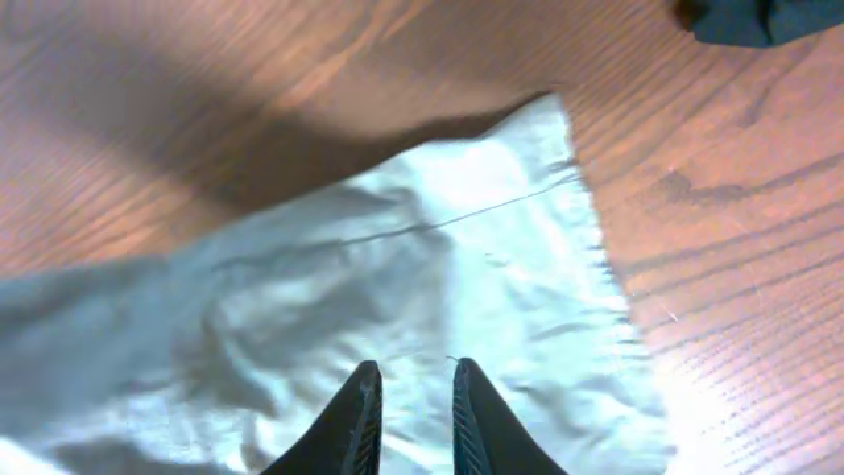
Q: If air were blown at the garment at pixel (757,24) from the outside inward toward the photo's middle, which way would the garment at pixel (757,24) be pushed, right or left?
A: Left
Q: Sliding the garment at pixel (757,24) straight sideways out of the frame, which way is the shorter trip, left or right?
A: Right
